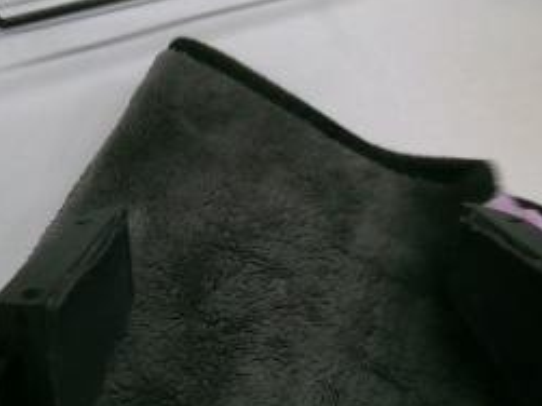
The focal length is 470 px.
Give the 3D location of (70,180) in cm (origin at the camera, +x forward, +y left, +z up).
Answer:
(17.9, 7.9, 0.9)

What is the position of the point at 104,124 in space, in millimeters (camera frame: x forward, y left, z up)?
(196, 71, 34)

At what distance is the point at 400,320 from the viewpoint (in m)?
0.153

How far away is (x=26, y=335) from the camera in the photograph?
6.1cm

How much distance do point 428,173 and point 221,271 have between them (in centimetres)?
9.4

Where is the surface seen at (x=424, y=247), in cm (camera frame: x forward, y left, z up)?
(17.1, -5.5, -1.6)

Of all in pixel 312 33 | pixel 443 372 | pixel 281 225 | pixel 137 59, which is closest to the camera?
pixel 443 372

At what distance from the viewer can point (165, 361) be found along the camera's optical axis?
0.411 feet

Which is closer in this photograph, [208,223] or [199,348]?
[199,348]

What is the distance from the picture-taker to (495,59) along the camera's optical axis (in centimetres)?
28.8

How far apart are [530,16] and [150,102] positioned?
0.922ft

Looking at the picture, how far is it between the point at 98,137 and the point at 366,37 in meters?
0.161

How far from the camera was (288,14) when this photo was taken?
0.860 feet

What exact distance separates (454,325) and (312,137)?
8.4 cm

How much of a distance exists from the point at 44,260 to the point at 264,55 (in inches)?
7.57

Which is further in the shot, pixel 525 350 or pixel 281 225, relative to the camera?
pixel 281 225

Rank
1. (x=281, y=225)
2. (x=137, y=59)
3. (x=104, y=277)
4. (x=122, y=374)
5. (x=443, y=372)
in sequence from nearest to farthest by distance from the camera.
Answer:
(x=104, y=277) → (x=122, y=374) → (x=443, y=372) → (x=281, y=225) → (x=137, y=59)

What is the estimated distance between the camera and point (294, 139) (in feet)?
0.596

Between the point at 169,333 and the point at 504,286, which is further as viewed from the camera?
the point at 169,333

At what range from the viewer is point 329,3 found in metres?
0.276

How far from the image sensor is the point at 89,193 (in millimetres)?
150

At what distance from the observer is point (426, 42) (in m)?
0.280

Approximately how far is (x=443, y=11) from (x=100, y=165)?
0.799 ft
